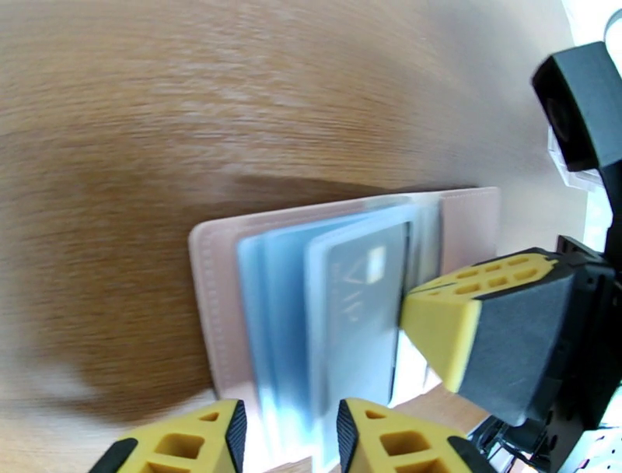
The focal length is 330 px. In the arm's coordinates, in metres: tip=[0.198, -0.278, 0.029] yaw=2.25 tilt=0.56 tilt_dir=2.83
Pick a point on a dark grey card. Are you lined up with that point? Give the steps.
Dark grey card: pixel (361, 311)
Where the gripper would land: (286, 387)
Error right in the image ≈ 0.025 m
Error up in the image ≈ 0.025 m
Image right, in the arm's axes = (cos(yaw), sin(yaw)) = (cos(2.25), sin(2.25)) = (-0.628, 0.778)
Image up, in the arm's axes = (-sin(yaw), cos(yaw)) = (-0.778, -0.628)
Move = error right × image right + error up × image up = 0.025 × (-0.628, 0.778) + 0.025 × (-0.778, -0.628) = (-0.035, 0.004) m
Target = tip + move = (0.198, -0.278) + (-0.035, 0.004) = (0.163, -0.274) m
Distance to move = √((-0.035)² + 0.004²) = 0.035 m
Lined up (within 0.02 m)? 0.035 ≥ 0.02, so no
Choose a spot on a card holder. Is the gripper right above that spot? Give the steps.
Card holder: pixel (214, 311)
Where the gripper would land: (286, 387)
Error right in the image ≈ -0.021 m
Error up in the image ≈ 0.030 m
Image right, in the arm's axes = (cos(yaw), sin(yaw)) = (cos(2.25), sin(2.25)) = (-0.628, 0.778)
Image up, in the arm's axes = (-sin(yaw), cos(yaw)) = (-0.778, -0.628)
Move = error right × image right + error up × image up = -0.021 × (-0.628, 0.778) + 0.030 × (-0.778, -0.628) = (-0.010, -0.035) m
Target = tip + move = (0.198, -0.278) + (-0.010, -0.035) = (0.188, -0.313) m
Distance to move = √((-0.010)² + (-0.035)²) = 0.036 m
Lined up (within 0.02 m)? 0.036 ≥ 0.02, so no
